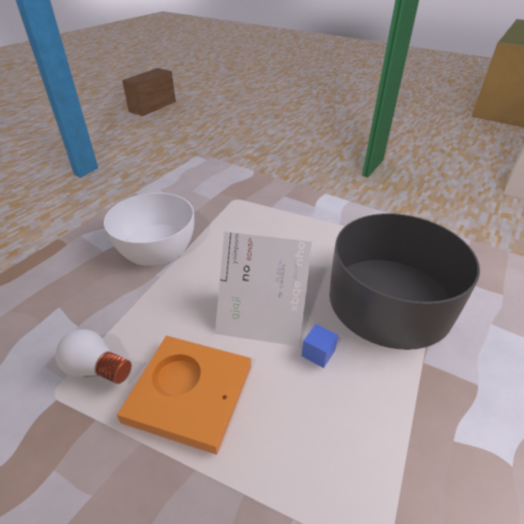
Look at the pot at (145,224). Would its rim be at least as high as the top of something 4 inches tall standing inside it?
no
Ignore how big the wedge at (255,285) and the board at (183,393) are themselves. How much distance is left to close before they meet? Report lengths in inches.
1 inch
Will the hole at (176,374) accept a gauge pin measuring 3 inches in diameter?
no
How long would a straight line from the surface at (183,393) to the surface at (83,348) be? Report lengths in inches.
4 inches
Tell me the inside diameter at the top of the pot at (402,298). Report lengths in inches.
6 inches
